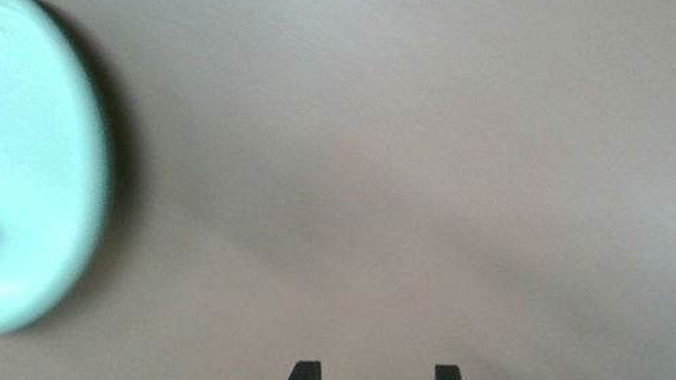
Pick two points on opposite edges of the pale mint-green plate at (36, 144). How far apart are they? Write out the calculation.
Physical size ≈ 16.1 cm
Opposite edges: (36, 4), (36, 318)
Size in pixels = 318 - 4 = 314 px
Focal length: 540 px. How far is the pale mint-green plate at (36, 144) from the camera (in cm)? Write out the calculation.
Distance = focal length · physical size / size in pixels = 540 · 16.1 / 314 = 27.7 cm
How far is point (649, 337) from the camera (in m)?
0.256
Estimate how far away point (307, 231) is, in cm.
27.5
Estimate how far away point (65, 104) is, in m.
0.279
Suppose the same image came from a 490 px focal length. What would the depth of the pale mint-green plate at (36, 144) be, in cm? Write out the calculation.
Distance = focal length · physical size / size in pixels = 490 · 16.1 / 314 = 25.1 cm
